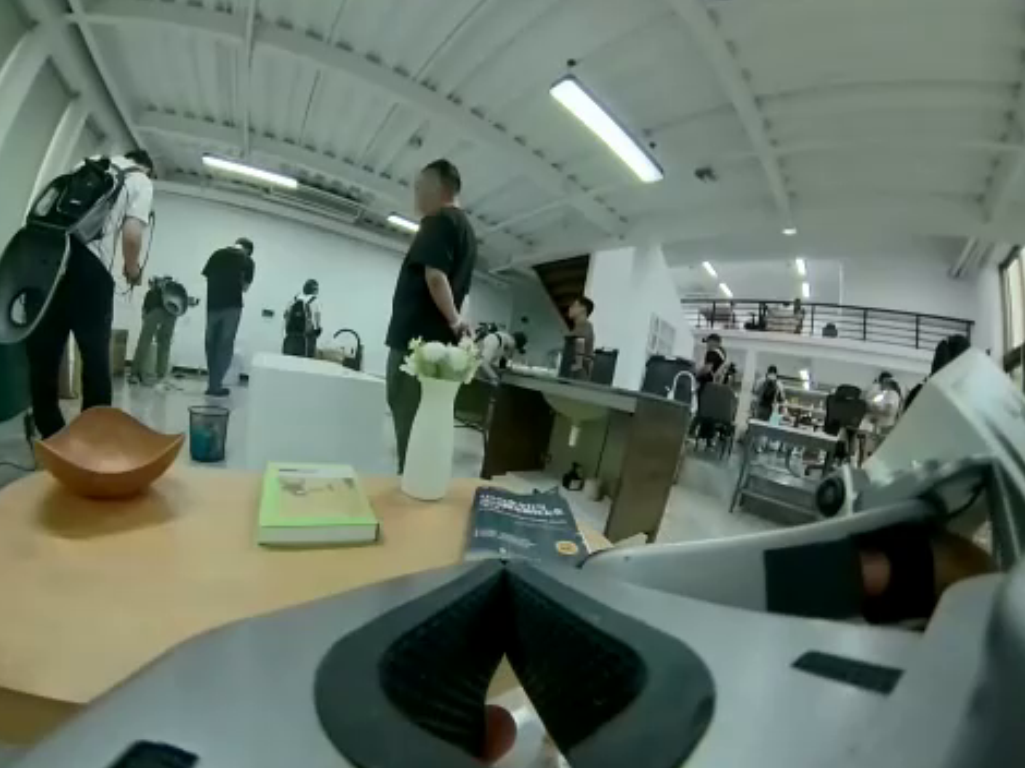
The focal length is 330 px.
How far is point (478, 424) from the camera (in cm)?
231.0
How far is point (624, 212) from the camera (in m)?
3.35
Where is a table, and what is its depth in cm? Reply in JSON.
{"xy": [642, 452], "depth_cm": 109.9}
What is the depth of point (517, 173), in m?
3.05
